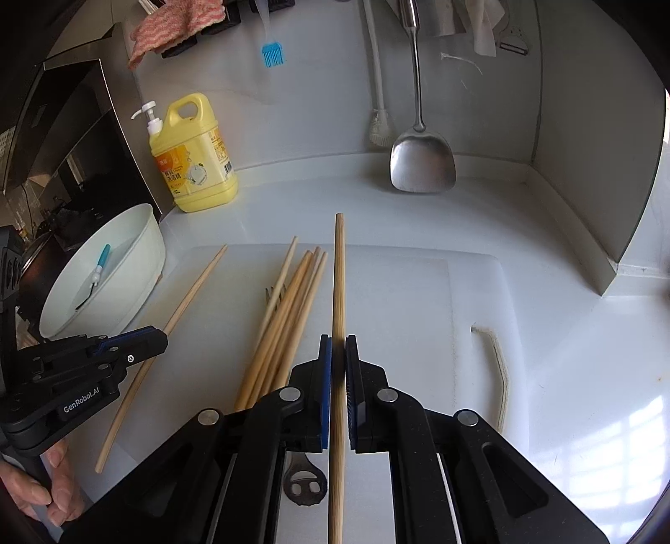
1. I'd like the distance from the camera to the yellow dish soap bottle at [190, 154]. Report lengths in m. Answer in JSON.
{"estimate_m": 0.339}
